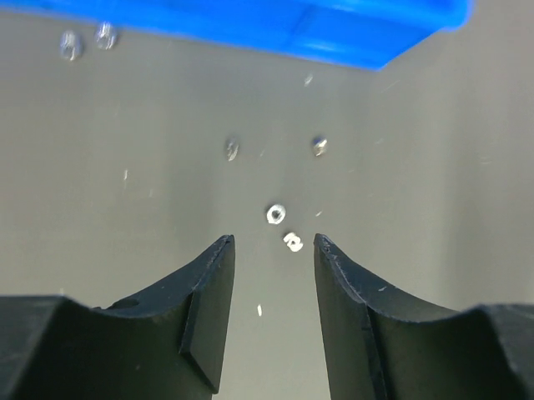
The blue tray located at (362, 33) sits on which side of the fingers, left or right? Hmm, right.
Along the approach direction, how far is the blue tray past the fingertips? 5.4 inches more.
What's the spacing between the jaw tips and the small nut located at (277, 212)? About 4.2 inches.
